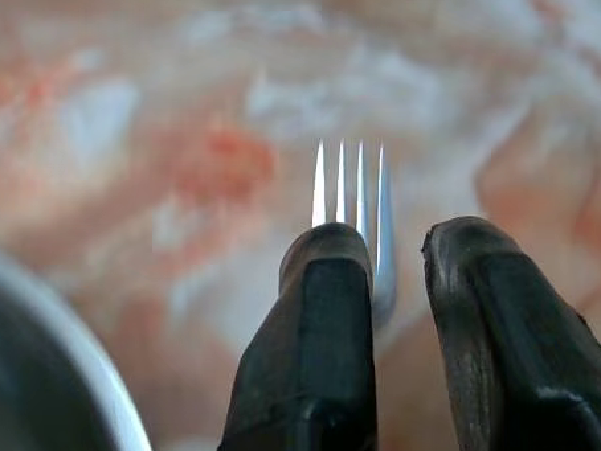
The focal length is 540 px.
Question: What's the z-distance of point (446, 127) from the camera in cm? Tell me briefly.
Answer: I'd estimate 19.4 cm.

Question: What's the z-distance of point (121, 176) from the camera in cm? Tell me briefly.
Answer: I'd estimate 17.1 cm.

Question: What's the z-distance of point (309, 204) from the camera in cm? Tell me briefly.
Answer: I'd estimate 16.5 cm.

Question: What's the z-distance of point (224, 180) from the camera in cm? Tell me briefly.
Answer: I'd estimate 17.1 cm.

